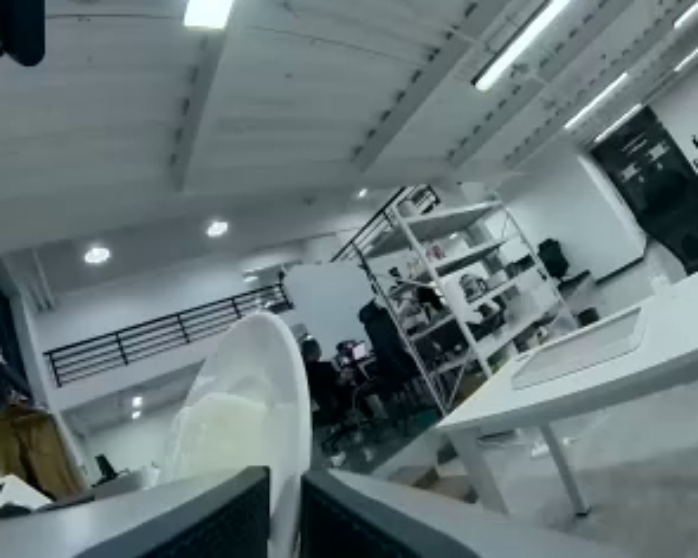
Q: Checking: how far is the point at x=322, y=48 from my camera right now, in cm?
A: 203.3cm
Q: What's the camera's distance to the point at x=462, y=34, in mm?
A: 2275mm
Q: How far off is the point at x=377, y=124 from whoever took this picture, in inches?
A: 122.8in
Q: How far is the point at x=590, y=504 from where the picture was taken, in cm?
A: 119.0cm
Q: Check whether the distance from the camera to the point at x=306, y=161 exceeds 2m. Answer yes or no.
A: yes
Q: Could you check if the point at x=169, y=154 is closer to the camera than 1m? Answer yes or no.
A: no
